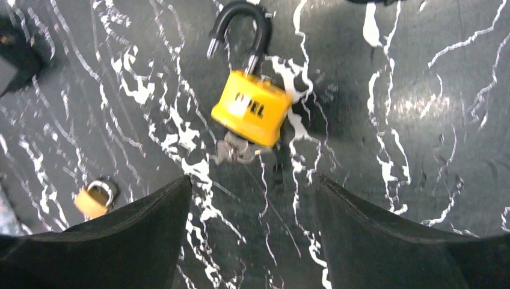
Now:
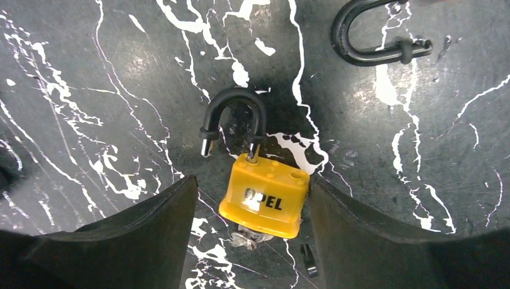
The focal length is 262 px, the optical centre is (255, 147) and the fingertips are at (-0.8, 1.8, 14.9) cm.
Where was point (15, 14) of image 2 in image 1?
out of view
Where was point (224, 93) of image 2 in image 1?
[235, 4]
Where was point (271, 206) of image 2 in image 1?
[255, 111]
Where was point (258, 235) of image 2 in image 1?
[239, 144]
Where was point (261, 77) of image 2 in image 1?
[270, 1]
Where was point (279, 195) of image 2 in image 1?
[263, 102]
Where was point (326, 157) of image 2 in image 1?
[311, 86]
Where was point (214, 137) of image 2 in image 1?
[221, 38]
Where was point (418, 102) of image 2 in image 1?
[396, 46]
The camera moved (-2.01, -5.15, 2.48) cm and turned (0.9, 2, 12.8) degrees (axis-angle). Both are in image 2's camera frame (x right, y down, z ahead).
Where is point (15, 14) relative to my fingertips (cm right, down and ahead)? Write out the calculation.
Match in image 1: out of view, so can't triangulate
Depth by eye ≈ 14.5 cm
Right of the camera = (x - centre x) * depth / focal length = (15 - 255) * 14.5 / 262 = -13.3 cm
Down from the camera = (y - centre y) * depth / focal length = (14 - 147) * 14.5 / 262 = -7.4 cm
Offset = (right, down, depth) - fingertips = (-13.3, -7.4, 14.5) - (-0.8, 1.8, 14.9) = (-12.5, -9.2, -0.4) cm
Is that point where the fingertips would close? no
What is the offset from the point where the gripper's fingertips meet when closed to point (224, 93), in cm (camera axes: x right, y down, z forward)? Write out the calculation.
Match in image 1: (235, 4)
Lens distortion: small
Corrected for the turn = (235, 4) rotated by (-0.9, -2, -12.8) degrees = (195, 17)
Disparity in y = 17 - 93 = -76 px
Pixels from centre = 17 - 147 = -130 px
Depth = (focal length * move down - pixels from centre * move ahead) / disparity = (262 * (-5.15) - (-130) * 2.48) / (-76) = (-1349.3 - (-322.4)) / (-76) = -1026.9 / (-76) = 13.5 cm
Right of the camera = (x - centre x) * depth / focal length = (224 - 255) * 13.5 / 262 = -1.6 cm
Down from the camera = (y - centre y) * depth / focal length = (93 - 147) * 13.5 / 262 = -2.8 cm
Offset = (right, down, depth) - fingertips = (-1.6, -2.8, 13.5) - (-0.8, 1.8, 14.9) = (-0.8, -4.6, -1.4) cm
Is that point where the fingertips would close? no
